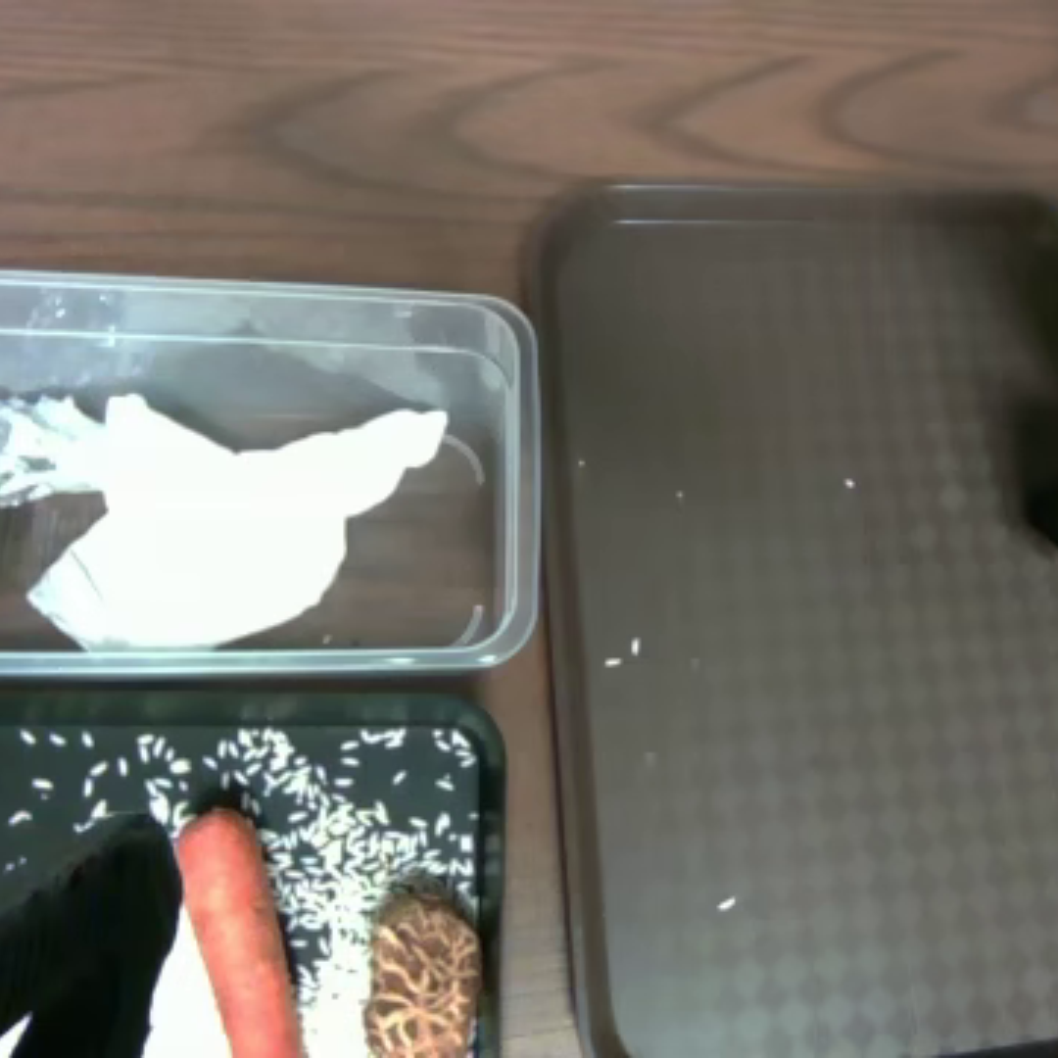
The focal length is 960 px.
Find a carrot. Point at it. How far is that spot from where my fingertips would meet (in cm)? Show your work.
Where the fingertips would meet: pixel (623, 867), depth: about 9.5 cm
Carrot: pixel (218, 847), depth: about 33.9 cm
Forward = object depth - fingertip depth = 33.9 - 9.5 = 24.4 cm
Right of the fingertips: about -14.7 cm
Down from the fingertips: about 8.0 cm
Straight-line distance = sqrt(forward^2 + right^2 + down^2) = sqrt(24.4^2 + (-14.7)^2 + 8.0^2) = 29.6 cm
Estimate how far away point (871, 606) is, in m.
0.429
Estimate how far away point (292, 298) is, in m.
0.332
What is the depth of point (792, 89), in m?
0.505
